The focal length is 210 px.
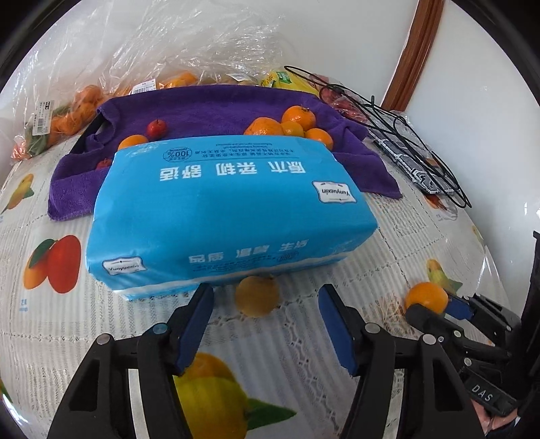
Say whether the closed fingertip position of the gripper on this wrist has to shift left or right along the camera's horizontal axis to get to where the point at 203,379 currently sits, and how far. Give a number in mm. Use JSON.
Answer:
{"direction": "left", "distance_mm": 34}

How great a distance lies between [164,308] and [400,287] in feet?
0.591

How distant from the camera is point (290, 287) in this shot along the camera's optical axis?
0.133 metres

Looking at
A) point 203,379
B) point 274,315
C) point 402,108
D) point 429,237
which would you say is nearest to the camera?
point 203,379

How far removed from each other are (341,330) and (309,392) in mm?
53

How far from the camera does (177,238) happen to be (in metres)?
0.076

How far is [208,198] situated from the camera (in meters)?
0.087

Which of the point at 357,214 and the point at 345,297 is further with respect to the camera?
the point at 345,297

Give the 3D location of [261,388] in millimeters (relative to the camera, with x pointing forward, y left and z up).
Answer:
(92, 3, -86)

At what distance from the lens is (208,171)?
0.312 ft

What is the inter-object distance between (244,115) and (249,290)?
245 millimetres

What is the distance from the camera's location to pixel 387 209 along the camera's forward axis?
0.672 ft

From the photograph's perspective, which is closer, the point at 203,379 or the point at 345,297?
the point at 203,379

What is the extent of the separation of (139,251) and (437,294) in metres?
0.191

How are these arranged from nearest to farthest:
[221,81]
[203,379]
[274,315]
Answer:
[203,379], [274,315], [221,81]

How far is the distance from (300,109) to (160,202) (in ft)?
0.720

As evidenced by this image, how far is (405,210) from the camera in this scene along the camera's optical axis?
0.214m

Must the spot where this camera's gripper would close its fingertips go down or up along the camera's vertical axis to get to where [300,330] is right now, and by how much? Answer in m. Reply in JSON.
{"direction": "down", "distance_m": 0.024}

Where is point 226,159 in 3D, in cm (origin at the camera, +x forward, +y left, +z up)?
(10.2, 2.1, 3.9)

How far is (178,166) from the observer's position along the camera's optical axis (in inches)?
3.67

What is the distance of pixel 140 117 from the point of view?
8.71 inches

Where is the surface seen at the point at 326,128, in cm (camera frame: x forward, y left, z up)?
(24.2, -7.8, 14.0)

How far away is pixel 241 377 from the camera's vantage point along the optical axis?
0.094 metres

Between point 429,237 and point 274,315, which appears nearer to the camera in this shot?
point 274,315

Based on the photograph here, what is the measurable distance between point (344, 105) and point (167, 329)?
39.5 centimetres

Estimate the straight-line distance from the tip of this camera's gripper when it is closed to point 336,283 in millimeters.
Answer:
52

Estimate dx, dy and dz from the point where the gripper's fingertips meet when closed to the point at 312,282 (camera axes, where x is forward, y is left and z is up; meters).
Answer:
(0.008, -0.031, 0.002)
